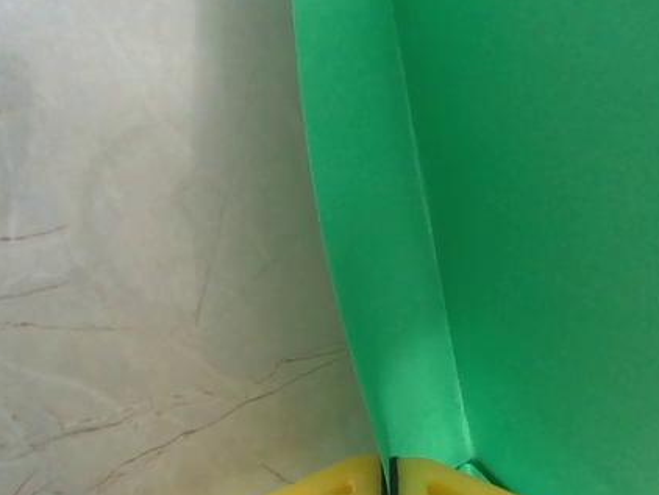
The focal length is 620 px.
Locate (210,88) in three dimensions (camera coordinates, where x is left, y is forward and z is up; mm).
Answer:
(16, 84, 21)

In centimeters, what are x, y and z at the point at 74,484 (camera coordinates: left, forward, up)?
(3.3, 8.1, -3.1)

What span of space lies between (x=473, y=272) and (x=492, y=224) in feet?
0.033

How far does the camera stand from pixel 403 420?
0.105 metres

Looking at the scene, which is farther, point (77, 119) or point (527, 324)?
point (527, 324)

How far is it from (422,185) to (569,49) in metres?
0.033

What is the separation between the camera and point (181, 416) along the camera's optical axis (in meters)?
0.088

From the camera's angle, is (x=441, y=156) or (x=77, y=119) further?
(x=441, y=156)

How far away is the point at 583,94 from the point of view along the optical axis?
0.077m

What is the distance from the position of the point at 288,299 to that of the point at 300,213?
13 mm

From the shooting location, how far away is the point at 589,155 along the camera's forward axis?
0.079 meters

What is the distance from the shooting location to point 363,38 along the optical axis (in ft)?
0.305

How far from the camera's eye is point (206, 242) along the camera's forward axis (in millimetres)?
86

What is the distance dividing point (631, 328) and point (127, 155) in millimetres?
72

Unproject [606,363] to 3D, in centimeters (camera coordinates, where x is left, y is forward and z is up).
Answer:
(-4.1, 8.8, -1.7)

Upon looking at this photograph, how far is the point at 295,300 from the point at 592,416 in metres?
0.050

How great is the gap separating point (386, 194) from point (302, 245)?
16 mm

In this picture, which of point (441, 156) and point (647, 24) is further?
point (441, 156)

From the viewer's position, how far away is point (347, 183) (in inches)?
3.74

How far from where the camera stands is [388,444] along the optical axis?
102mm

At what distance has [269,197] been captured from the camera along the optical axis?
91 mm
